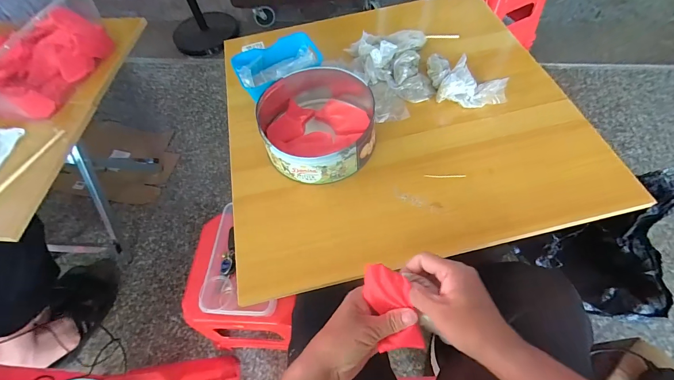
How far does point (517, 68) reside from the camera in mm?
625

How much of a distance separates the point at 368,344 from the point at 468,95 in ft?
1.498

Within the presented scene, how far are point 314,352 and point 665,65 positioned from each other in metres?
1.834

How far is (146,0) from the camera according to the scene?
6.155ft

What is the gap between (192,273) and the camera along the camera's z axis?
70.1cm

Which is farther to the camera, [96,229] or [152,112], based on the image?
[152,112]

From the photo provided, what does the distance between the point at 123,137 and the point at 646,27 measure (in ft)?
7.862

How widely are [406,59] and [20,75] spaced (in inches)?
32.24

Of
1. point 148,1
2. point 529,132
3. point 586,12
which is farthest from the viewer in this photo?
point 148,1

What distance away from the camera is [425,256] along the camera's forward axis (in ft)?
1.139

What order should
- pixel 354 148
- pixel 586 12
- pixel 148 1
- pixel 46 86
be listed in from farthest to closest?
pixel 148 1
pixel 586 12
pixel 46 86
pixel 354 148

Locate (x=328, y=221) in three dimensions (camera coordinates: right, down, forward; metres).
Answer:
(-0.013, 0.047, 0.482)

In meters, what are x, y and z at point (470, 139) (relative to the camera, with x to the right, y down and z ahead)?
(0.228, -0.086, 0.552)

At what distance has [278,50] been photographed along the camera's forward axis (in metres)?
0.618

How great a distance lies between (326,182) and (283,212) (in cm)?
8.5

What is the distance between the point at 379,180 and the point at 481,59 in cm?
39.4

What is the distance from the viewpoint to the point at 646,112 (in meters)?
1.183

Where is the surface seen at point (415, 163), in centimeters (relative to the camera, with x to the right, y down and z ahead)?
(12.7, -4.2, 52.4)

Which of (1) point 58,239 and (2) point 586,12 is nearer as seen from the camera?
(1) point 58,239

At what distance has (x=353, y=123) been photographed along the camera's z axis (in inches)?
22.21

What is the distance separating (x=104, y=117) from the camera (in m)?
1.432

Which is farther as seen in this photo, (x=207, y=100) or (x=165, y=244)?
(x=207, y=100)

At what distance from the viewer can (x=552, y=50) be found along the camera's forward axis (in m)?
1.449
